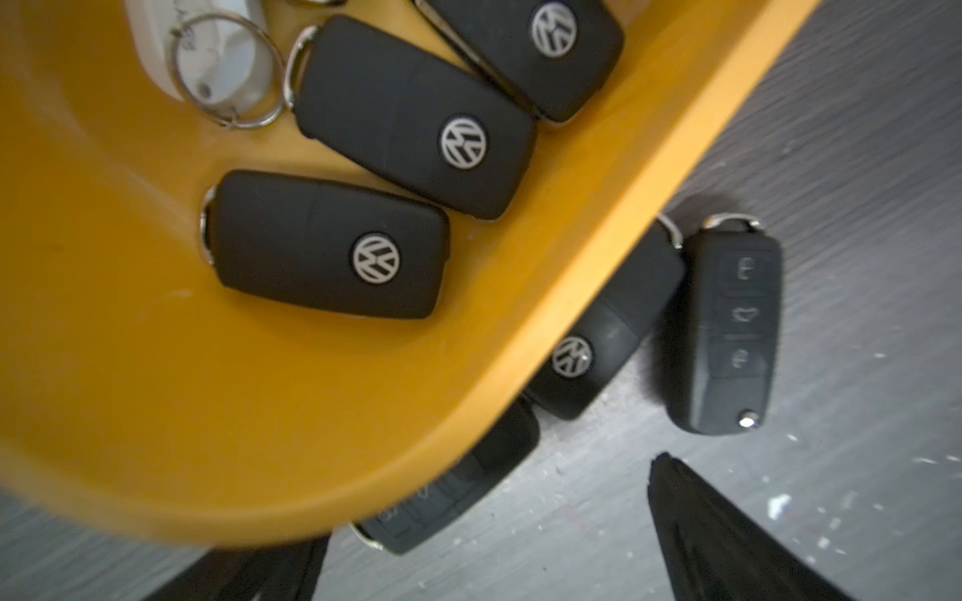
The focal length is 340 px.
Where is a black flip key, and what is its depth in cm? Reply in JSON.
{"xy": [412, 520], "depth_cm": 10.7}
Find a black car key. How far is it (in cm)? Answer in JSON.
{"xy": [312, 243], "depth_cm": 8.9}
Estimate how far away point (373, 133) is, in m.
0.09
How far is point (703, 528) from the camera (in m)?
0.07
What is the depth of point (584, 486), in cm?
12.8
